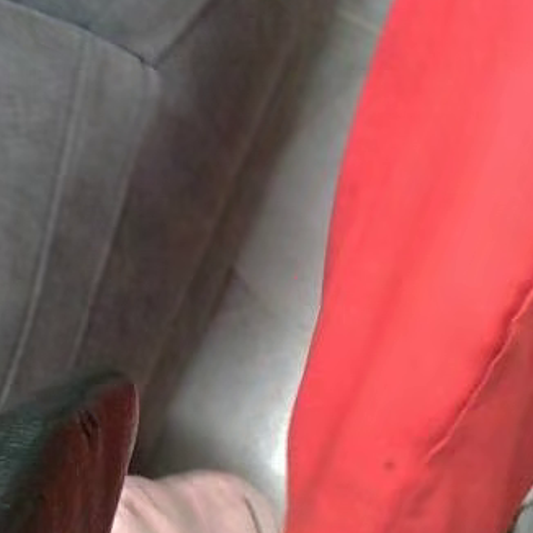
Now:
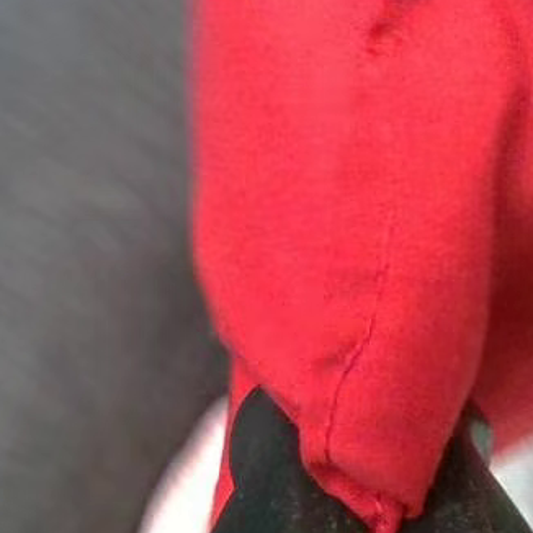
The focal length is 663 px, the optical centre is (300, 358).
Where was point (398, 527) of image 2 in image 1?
on the gripper
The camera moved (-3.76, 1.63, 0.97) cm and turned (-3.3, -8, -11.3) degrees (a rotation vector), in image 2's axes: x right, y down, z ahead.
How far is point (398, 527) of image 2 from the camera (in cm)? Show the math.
In image 1: it moves with the camera, so can't triangulate
Depth ~ 5.9 cm
